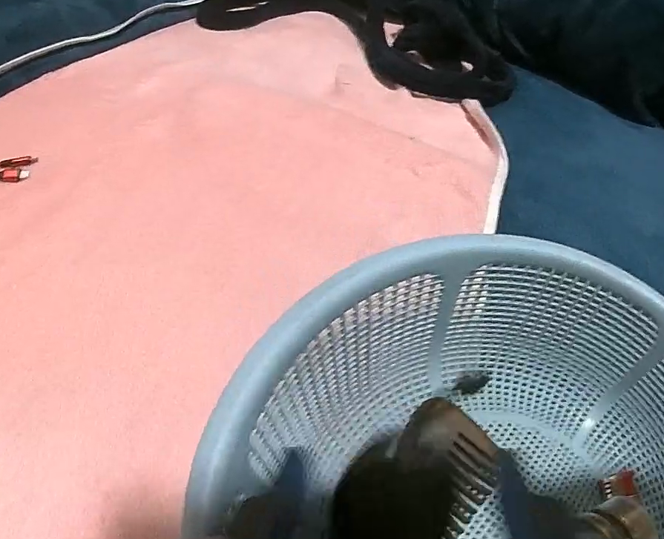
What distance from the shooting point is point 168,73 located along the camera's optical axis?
16.28 inches

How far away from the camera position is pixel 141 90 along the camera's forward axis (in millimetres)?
384

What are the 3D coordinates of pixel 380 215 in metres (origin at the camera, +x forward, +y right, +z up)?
(0.298, 0.031, 0.036)

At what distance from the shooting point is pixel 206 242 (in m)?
0.27

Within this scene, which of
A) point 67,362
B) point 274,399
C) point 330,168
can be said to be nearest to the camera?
point 274,399

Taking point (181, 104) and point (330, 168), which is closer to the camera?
point (330, 168)

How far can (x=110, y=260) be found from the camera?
0.25 m

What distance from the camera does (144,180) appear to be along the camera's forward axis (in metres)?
0.30

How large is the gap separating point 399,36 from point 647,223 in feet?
1.15

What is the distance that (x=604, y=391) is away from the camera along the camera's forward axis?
20.8 cm

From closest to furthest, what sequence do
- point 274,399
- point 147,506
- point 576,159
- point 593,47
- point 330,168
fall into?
1. point 274,399
2. point 147,506
3. point 330,168
4. point 576,159
5. point 593,47

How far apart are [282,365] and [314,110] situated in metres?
0.29

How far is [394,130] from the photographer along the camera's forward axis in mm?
373

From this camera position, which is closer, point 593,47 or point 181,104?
point 181,104

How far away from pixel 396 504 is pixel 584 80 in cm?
59.8

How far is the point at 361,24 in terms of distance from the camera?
1.713 feet

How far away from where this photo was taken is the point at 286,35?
509 mm

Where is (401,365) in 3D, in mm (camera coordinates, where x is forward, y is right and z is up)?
(209, 32, -45)

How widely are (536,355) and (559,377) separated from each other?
2.0 cm

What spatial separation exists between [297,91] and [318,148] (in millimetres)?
105

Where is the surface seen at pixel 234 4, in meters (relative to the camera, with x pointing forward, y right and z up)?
(0.540, -0.144, 0.363)

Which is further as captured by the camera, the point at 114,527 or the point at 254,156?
the point at 254,156

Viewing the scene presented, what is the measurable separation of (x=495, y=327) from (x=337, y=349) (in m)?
0.09
